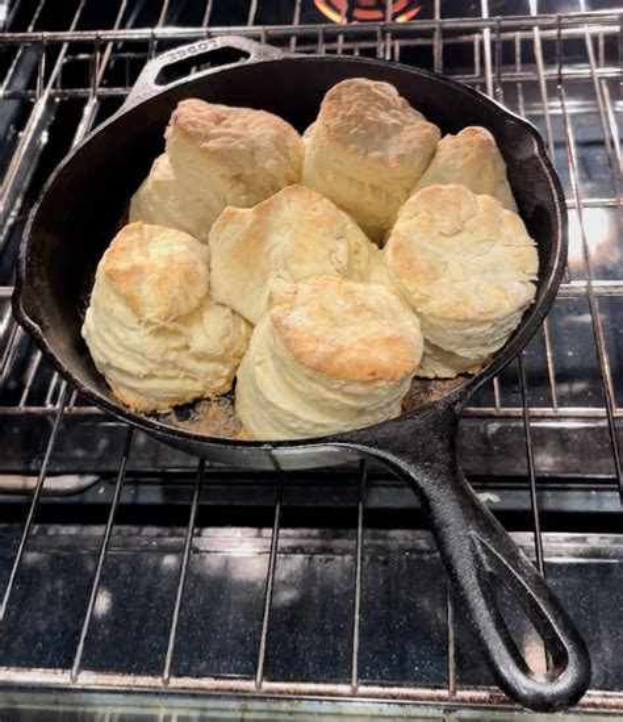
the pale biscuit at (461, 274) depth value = 49.4 cm
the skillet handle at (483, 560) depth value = 41.8 cm
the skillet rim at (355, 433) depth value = 44.6 cm
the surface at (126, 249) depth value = 50.6 cm
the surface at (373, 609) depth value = 56.2 cm
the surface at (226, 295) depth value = 51.1 cm
